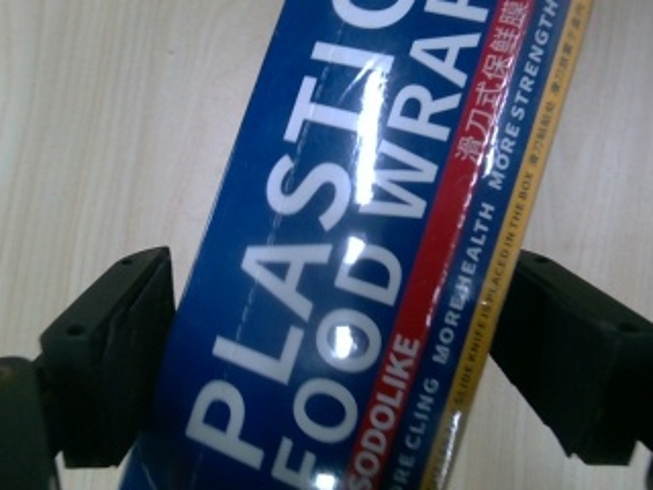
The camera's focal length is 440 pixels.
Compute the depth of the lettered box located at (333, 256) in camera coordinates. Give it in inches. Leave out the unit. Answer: 3.0
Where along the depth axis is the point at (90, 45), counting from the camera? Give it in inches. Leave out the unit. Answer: 8.6
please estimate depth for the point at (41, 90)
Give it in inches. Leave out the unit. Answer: 8.5
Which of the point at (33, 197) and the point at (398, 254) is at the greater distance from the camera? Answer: point at (33, 197)
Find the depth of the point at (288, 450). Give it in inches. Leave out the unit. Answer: 3.0
